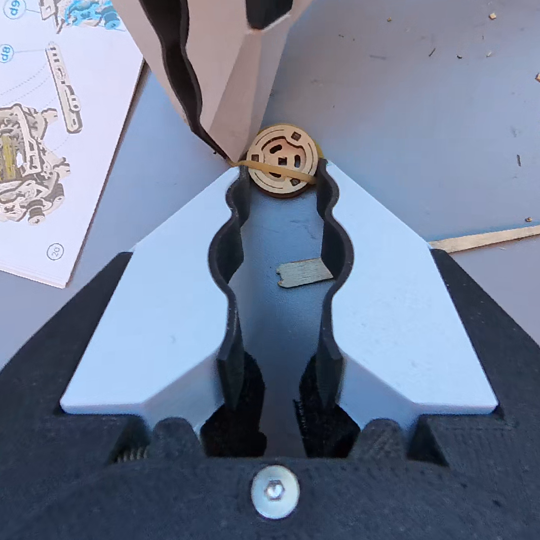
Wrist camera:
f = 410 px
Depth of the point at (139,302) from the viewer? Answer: The camera is 8.5cm from the point at (139,302).
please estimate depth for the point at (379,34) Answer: 14.9cm.
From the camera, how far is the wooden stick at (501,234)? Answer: It's 13.9cm away.
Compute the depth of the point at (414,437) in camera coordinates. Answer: Estimated at 6.8cm.
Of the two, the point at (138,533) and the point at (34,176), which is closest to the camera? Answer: The point at (138,533) sits closer.
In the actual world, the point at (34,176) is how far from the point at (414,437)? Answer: Close to 16.2cm.
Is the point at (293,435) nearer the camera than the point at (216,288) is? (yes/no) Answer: no
